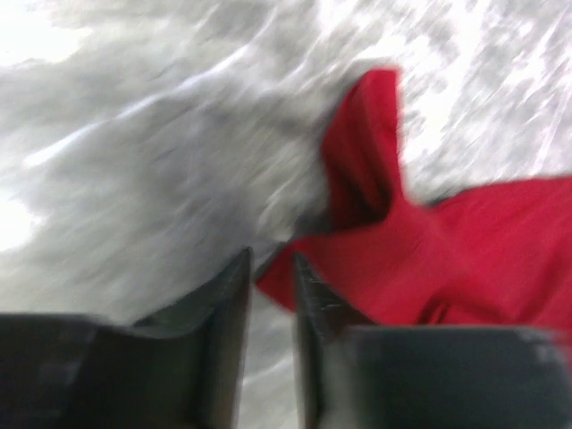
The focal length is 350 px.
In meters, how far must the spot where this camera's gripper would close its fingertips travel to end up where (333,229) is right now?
0.037

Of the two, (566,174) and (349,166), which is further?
(566,174)

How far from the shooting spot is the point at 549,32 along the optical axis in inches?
8.02

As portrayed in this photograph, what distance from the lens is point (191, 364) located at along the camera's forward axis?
0.064 m

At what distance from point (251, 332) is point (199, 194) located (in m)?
0.073

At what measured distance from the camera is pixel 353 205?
0.515 ft

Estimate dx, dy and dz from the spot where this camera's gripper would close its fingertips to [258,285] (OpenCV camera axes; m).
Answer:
(-0.006, 0.013, 0.009)

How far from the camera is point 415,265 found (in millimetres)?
164

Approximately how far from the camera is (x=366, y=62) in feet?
0.499

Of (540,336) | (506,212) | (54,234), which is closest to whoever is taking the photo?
(540,336)

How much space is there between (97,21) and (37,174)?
0.167 ft

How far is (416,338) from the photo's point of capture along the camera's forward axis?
0.032m

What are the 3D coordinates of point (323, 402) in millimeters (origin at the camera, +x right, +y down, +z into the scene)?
(7, 33, 62)

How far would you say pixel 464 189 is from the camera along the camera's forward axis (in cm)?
21.0

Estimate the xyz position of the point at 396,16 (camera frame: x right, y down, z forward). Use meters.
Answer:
(0.049, -0.088, 0.152)

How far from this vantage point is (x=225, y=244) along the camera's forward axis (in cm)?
14.7

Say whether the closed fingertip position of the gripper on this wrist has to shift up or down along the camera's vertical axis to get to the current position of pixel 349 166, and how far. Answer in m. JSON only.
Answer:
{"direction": "up", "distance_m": 0.039}

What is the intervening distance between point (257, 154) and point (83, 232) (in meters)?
0.070

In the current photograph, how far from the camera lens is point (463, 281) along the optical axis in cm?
19.2

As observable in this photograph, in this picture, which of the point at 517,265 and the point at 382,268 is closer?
the point at 382,268

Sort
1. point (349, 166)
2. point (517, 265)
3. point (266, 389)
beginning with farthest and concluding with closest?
point (517, 265), point (266, 389), point (349, 166)

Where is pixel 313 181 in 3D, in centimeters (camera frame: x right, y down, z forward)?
(1.3, -1.6, 15.8)

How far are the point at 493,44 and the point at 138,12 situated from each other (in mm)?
178

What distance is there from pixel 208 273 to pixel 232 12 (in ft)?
0.325

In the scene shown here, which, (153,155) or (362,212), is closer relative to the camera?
(153,155)

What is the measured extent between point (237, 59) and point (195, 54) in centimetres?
1.5

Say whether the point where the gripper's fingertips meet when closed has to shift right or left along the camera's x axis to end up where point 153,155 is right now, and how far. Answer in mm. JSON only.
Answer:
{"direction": "left", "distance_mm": 40}
